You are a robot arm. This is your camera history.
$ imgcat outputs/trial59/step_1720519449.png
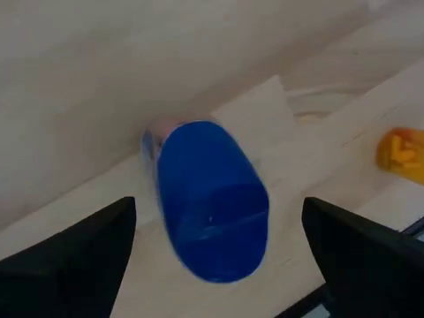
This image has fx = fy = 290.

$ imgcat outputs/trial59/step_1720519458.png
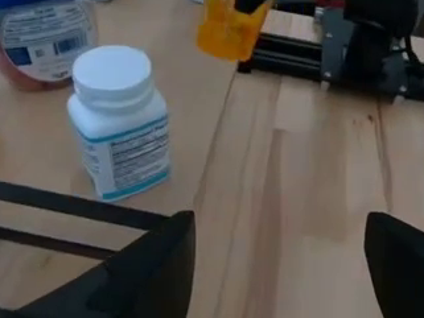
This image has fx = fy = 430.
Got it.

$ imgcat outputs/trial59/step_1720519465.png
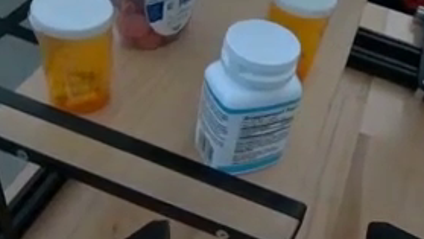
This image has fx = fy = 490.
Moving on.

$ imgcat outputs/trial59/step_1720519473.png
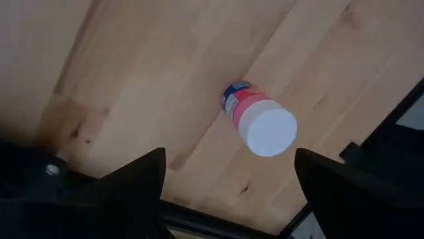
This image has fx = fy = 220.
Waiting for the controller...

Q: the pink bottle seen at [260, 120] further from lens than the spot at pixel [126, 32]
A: No.
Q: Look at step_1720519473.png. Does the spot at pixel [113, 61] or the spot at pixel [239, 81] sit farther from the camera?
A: The spot at pixel [239, 81].
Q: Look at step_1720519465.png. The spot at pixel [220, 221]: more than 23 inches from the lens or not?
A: No.
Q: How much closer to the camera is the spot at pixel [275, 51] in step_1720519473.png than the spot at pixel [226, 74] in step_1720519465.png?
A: 1.9 inches.
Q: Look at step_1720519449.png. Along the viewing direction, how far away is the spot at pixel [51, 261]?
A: About 2.2 inches.
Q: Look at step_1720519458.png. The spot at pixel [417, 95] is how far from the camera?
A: About 23.4 inches.
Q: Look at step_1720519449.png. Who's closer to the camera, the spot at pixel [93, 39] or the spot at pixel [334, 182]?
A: The spot at pixel [93, 39].
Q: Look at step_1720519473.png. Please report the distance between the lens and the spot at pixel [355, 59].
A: About 9.1 inches.
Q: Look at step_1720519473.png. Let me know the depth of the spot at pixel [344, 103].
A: About 10.0 inches.
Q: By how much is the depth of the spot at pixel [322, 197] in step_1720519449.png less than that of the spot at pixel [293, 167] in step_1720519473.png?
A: 1.5 inches.
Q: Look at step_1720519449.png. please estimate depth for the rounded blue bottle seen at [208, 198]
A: About 4.0 inches.
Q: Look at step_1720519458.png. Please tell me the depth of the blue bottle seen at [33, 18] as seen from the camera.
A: About 11.6 inches.
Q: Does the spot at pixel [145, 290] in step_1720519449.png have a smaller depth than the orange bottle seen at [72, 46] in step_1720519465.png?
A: Yes.
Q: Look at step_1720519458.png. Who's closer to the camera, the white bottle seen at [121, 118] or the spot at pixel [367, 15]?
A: The white bottle seen at [121, 118].
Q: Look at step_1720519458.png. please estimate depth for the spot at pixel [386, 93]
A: About 22.9 inches.
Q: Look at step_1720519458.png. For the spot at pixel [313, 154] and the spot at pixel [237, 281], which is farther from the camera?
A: The spot at pixel [313, 154].
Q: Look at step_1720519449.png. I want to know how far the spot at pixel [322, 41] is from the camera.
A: About 7.9 inches.
